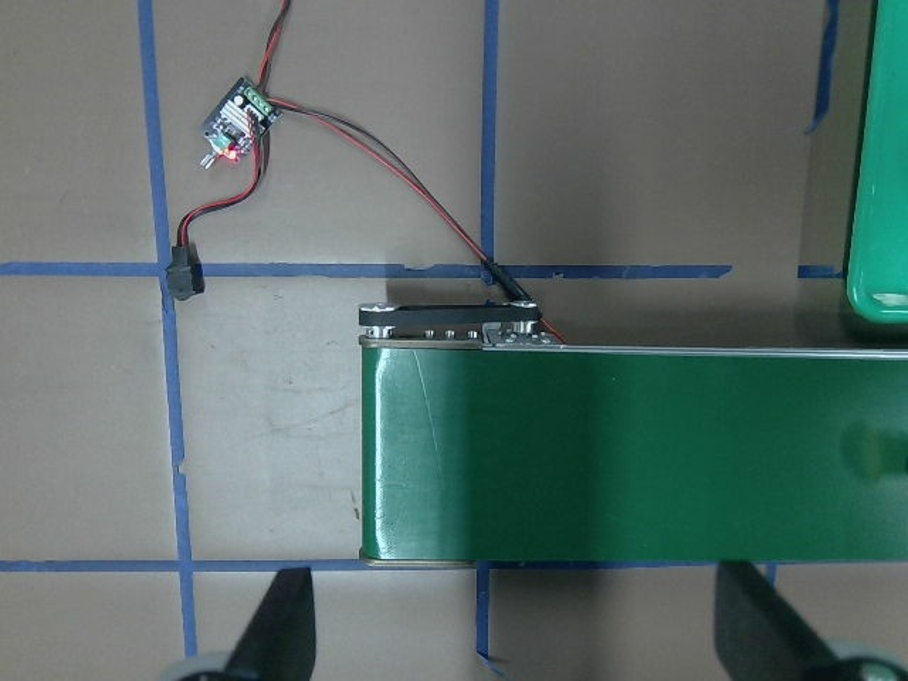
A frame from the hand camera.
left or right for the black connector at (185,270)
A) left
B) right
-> A
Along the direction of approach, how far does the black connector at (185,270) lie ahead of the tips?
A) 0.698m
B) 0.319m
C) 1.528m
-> B
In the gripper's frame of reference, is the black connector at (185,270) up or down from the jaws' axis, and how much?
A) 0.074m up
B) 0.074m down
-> A
